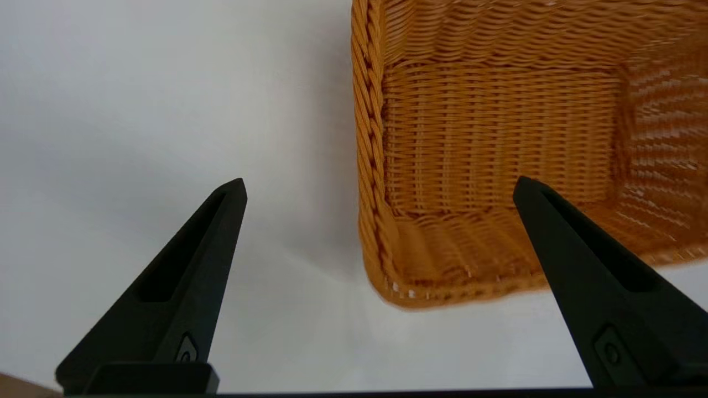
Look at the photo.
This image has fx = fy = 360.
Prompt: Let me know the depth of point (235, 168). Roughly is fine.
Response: 0.26 metres

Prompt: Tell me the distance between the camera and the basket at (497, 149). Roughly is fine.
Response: 0.29 metres

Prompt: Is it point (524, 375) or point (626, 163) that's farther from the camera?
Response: point (524, 375)

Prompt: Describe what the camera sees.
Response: A brown woven container with a braided rim sits on a plain white surface, partly cut off by the edge of the view. Two black gripper fingers reach in from the lower left and lower right. The right finger overlaps part of the container.

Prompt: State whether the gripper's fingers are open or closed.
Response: Open, spread apart

